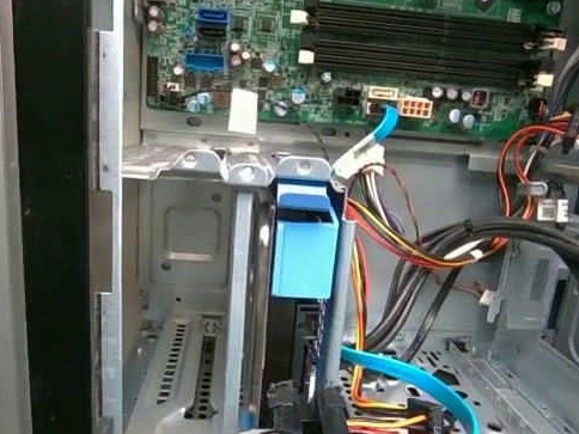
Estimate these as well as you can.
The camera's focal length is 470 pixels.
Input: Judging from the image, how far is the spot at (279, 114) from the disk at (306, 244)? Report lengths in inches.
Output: 5.6 inches.
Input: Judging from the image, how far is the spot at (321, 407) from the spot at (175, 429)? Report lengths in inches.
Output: 3.6 inches.
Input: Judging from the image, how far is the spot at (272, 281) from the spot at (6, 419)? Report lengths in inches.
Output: 11.3 inches.
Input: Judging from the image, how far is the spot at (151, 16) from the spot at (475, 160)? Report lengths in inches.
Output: 8.5 inches.
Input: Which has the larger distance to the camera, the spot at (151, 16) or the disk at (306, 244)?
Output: The spot at (151, 16).
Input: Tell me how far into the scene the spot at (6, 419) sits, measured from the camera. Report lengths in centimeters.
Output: 32.8 centimeters.
